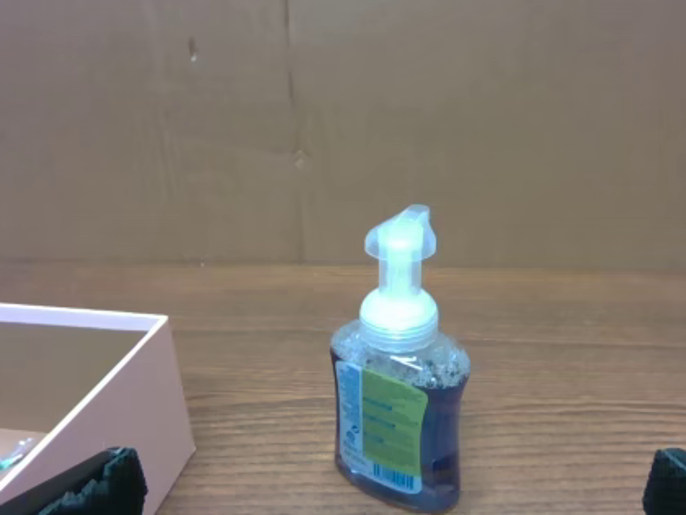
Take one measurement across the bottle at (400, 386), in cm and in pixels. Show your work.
True size ≈ 17.0 cm
Edge pixels: (400, 213), (400, 506)
Size in pixels = 506 − 213 = 293 px
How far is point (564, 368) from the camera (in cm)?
44.7
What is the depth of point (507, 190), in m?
0.593
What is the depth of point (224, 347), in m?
0.473
